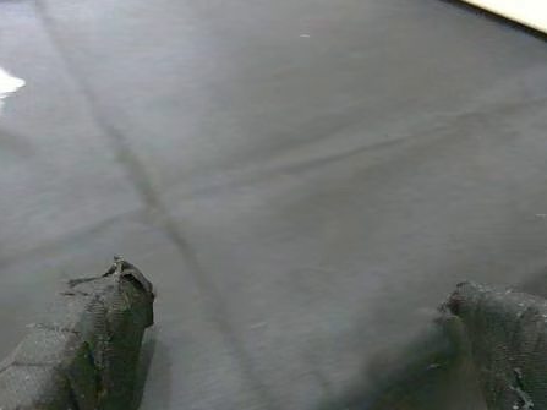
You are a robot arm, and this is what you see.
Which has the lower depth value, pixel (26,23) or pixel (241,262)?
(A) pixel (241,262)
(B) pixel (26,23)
(A) pixel (241,262)
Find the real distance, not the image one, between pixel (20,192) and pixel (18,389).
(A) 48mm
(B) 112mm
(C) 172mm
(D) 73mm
(B) 112mm
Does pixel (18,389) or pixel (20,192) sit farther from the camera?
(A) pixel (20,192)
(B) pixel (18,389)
(A) pixel (20,192)
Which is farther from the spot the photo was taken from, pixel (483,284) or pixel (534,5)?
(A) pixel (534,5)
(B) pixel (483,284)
(A) pixel (534,5)
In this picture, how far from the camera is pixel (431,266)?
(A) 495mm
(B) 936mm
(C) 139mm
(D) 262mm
(C) 139mm
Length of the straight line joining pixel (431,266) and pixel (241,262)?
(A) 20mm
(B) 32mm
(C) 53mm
(C) 53mm
